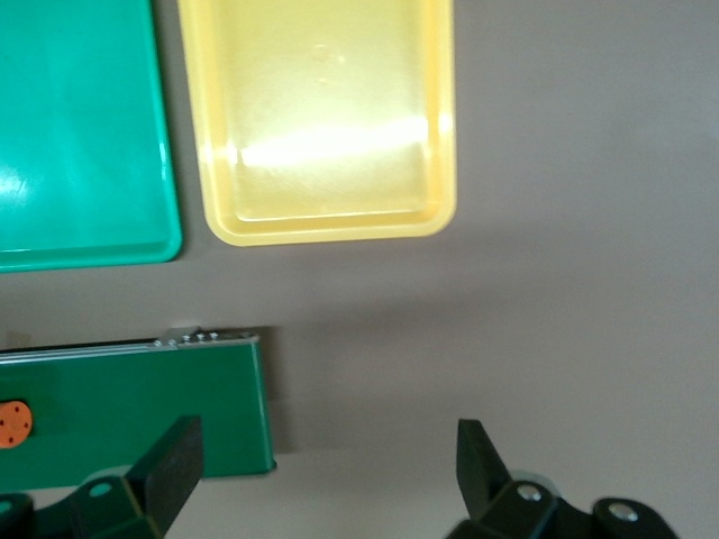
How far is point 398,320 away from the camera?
51.0 cm

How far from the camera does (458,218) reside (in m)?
0.487

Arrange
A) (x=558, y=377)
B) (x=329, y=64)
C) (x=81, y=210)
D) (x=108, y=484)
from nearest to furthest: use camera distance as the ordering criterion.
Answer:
(x=108, y=484) → (x=329, y=64) → (x=81, y=210) → (x=558, y=377)

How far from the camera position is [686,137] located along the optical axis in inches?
18.52

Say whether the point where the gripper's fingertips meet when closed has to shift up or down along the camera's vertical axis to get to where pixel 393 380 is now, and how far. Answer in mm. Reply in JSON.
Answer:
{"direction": "down", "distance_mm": 72}

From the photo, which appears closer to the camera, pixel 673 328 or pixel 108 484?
pixel 108 484

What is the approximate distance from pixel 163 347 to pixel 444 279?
31.3 centimetres

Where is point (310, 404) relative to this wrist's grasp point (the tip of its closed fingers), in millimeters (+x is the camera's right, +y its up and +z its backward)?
(-52, -104, -367)

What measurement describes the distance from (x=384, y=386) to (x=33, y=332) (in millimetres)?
426

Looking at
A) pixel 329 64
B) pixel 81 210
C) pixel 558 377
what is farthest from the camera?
pixel 558 377

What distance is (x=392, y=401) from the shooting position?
0.530m

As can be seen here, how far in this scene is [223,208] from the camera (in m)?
0.469

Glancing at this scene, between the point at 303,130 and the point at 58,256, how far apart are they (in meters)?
0.308

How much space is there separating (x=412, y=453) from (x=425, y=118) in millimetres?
400

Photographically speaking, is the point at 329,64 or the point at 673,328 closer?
the point at 329,64

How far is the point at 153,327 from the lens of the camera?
51.2 cm

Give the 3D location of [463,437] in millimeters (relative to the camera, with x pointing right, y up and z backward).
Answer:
(32, -53, -138)

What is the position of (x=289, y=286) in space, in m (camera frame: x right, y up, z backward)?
(-0.084, -0.018, -0.502)

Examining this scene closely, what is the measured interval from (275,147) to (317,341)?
0.226m

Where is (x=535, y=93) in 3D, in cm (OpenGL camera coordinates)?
(18.5, 19.0, -46.2)

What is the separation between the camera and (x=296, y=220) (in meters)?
0.486

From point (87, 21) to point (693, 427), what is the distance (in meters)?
0.838

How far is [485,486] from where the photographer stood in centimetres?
11.4

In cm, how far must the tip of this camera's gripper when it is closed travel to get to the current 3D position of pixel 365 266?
34.1

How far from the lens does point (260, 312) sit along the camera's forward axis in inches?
20.02

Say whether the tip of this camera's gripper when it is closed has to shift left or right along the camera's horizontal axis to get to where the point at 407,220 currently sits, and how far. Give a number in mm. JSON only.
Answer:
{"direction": "right", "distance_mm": 60}

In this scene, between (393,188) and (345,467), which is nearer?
(393,188)
